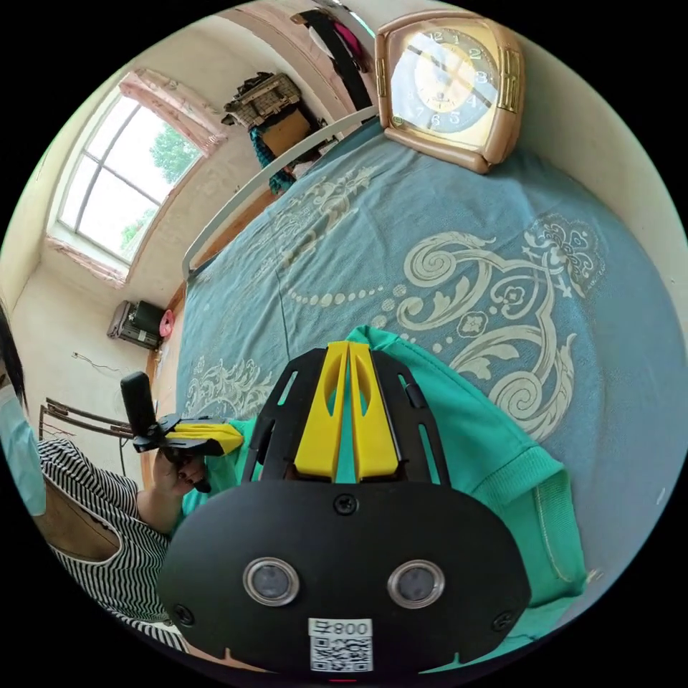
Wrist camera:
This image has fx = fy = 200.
- Could you check which is nearer to the camera, the point at (493,475) or the point at (476,244)?
= point at (493,475)
- Given the point at (466,389) and the point at (289,179), return the one closer to the camera.
= point at (466,389)
- how far apart the point at (289,179) and the point at (221,374)
Answer in centimetres. Roughly is fine. Leave out the unit.
= 274
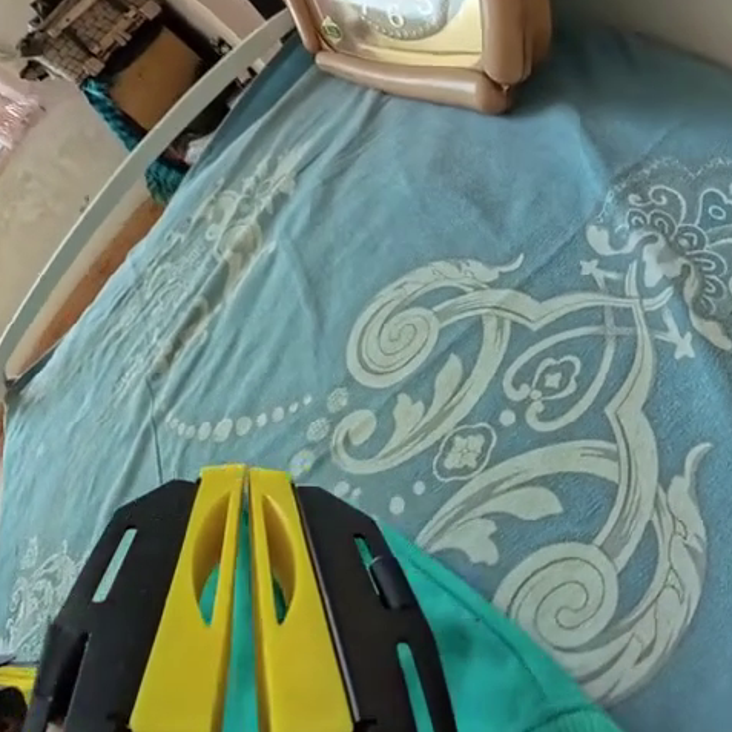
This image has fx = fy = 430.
- Could you check which is nearer to the camera, the point at (401,122) or the point at (8,514)?
= point at (401,122)
- Given the point at (278,105) and the point at (197,303), return the one closer to the camera.
= point at (197,303)
- how far apart the point at (187,269) and the point at (402,464)
Answer in centimetres. Roughly is fine. Leave out the unit.
= 52
